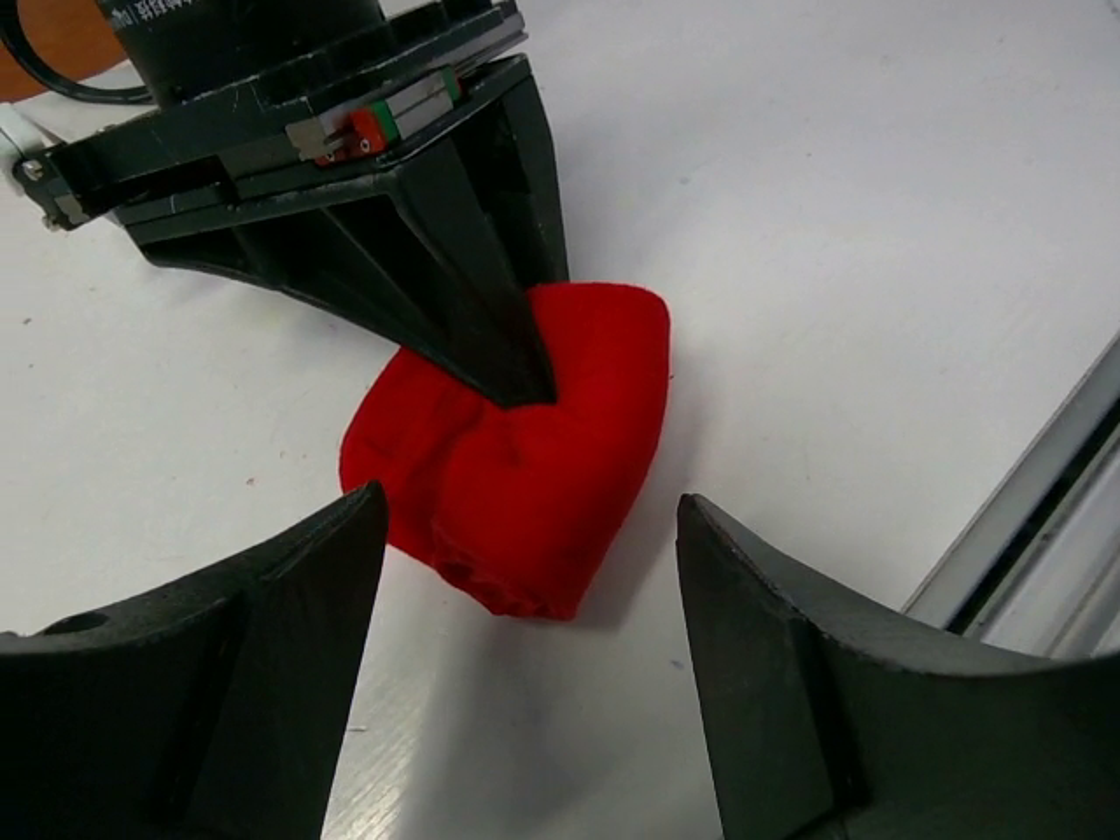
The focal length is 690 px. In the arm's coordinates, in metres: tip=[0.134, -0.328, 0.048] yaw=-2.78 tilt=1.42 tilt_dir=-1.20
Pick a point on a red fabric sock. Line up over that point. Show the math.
Red fabric sock: at (511, 499)
Spot straight below the gripper: (534, 518)
Gap right in the picture: about -0.005 m
Gap up in the picture: about 0.005 m
Picture right, in the arm's axes = (cos(yaw), sin(yaw)) = (cos(-2.78), sin(-2.78)) = (-0.935, -0.354)
Picture up, in the arm's axes = (-sin(yaw), cos(yaw)) = (0.354, -0.935)
Move = gap right * picture right + gap up * picture up = -0.005 * (-0.935, -0.354) + 0.005 * (0.354, -0.935) = (0.006, -0.003) m
Target = tip + move = (0.134, -0.328) + (0.006, -0.003) = (0.140, -0.331) m
Distance to move = sqrt(0.006^2 + (-0.003)^2) = 0.007 m
Already lined up (within 0.02 m)? 0.007 < 0.02, so yes
